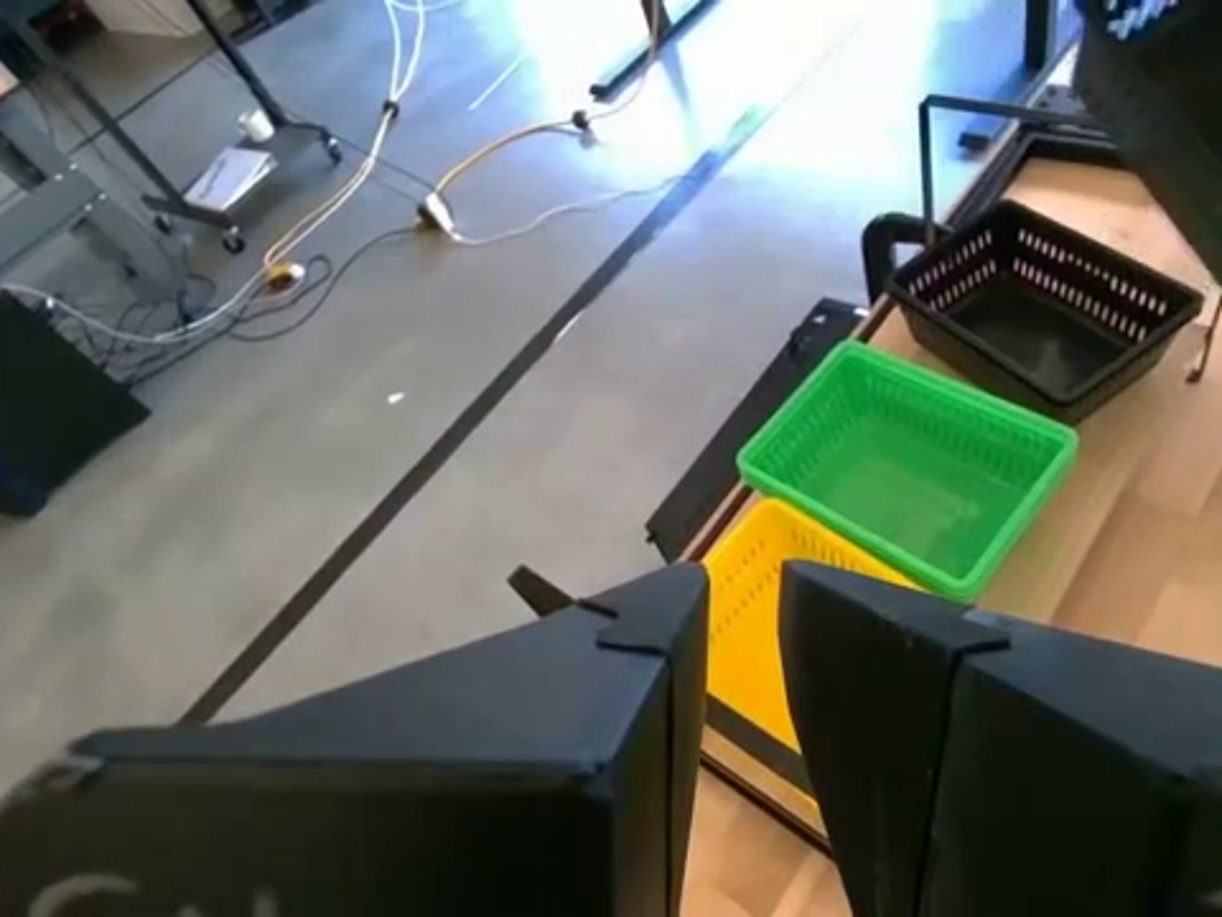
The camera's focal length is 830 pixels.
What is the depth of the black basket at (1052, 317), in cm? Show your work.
Actual size: about 16.4 cm
Edges: (921, 255), (1148, 369)
Size in pixels = sqrt((1148 - 921)^2 + (369 - 255)^2) = 254 px
Distance = focal length * actual size / size in pixels = 830 * 16.4 / 254 = 53.6 cm
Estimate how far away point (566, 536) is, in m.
1.648
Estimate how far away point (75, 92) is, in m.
2.426
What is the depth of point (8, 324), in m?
1.969
